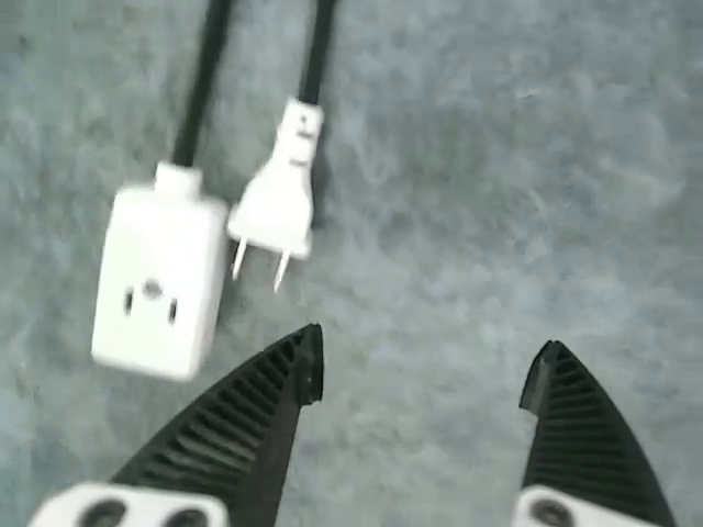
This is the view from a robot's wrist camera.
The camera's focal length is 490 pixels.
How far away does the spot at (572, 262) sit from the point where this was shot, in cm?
14.7 cm
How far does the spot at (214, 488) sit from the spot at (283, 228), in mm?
69 mm
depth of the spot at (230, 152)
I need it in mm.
137 mm
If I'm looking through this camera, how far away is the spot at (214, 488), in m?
0.081 m
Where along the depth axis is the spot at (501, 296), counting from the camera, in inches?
6.0 in
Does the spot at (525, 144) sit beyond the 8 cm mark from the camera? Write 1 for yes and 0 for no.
1
